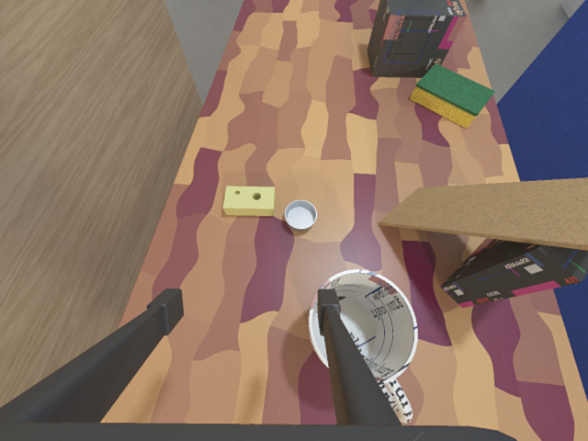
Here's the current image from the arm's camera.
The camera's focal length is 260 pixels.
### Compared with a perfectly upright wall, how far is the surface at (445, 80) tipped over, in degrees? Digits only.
90

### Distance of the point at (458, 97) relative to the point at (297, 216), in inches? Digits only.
13

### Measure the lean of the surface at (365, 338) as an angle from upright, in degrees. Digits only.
90

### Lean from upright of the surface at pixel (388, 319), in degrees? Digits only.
6

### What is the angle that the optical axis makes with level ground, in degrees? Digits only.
64

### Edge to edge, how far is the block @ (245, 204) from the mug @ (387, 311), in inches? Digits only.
5

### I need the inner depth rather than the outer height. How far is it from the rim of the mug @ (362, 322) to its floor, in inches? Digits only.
3

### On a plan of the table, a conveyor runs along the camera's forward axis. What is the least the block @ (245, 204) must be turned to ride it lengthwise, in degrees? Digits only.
90

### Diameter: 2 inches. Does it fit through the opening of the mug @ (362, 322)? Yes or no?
Yes.

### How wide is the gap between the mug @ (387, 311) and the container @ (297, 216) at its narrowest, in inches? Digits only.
3

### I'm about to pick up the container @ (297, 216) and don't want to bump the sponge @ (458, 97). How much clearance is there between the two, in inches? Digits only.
11

